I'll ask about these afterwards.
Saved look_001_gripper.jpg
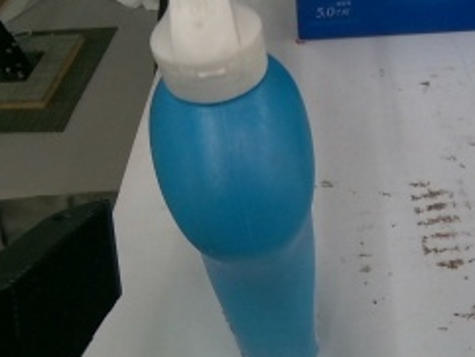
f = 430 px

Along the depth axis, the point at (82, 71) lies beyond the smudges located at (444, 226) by 52.1 inches.
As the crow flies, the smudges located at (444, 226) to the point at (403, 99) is 5.1 inches.
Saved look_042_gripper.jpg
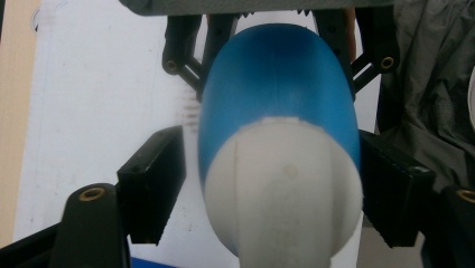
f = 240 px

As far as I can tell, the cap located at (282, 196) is 1.5 inches from the camera.
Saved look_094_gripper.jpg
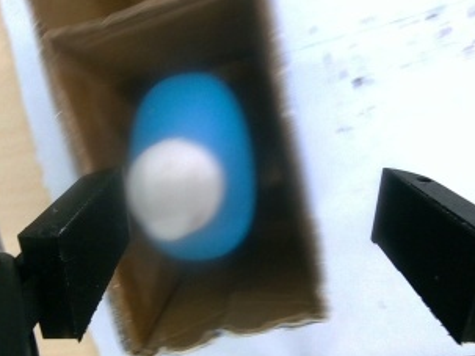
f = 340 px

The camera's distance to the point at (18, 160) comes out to 12.7 inches.
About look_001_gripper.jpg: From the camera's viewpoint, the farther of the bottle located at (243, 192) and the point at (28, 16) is the point at (28, 16).
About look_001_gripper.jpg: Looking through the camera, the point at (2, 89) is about 60.9 inches away.
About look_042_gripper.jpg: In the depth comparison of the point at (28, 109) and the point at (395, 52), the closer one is the point at (395, 52).
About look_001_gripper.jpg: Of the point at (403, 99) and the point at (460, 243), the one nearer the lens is the point at (460, 243).
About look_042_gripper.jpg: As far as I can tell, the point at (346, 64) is 3.4 inches from the camera.
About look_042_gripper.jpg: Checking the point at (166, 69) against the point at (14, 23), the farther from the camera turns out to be the point at (14, 23).
